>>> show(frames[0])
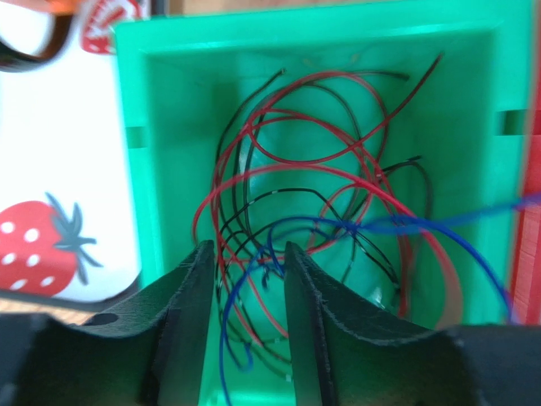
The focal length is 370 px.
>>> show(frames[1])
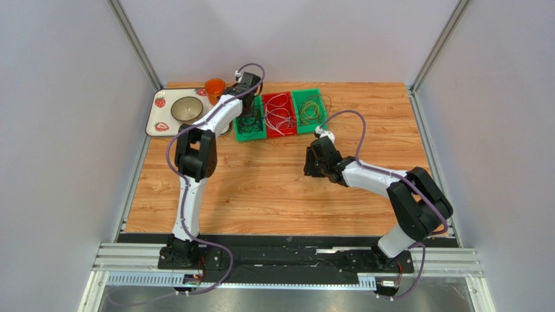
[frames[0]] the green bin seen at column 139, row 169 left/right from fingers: 4 cm left.
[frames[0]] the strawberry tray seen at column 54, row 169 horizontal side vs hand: Left.
